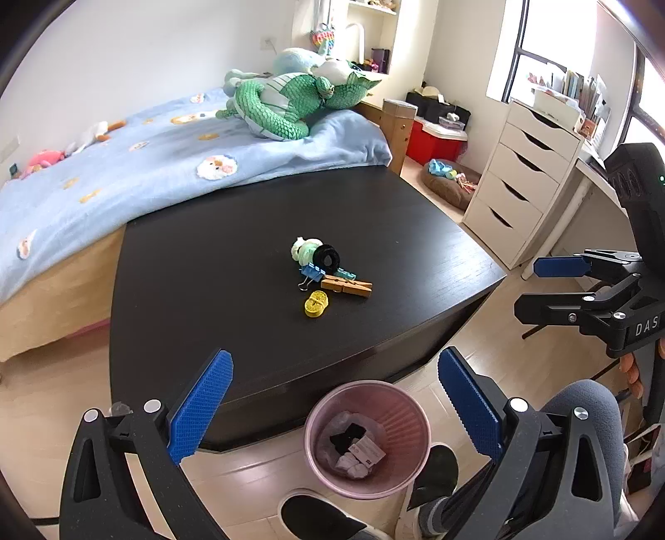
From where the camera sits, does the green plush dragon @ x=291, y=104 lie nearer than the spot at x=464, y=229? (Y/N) Y
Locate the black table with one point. x=233, y=291
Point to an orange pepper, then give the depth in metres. orange pepper not found
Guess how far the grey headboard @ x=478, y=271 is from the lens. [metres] not in the image
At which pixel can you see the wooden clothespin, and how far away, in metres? x=347, y=285, 0.301 meters
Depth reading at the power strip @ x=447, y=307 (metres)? power strip not visible
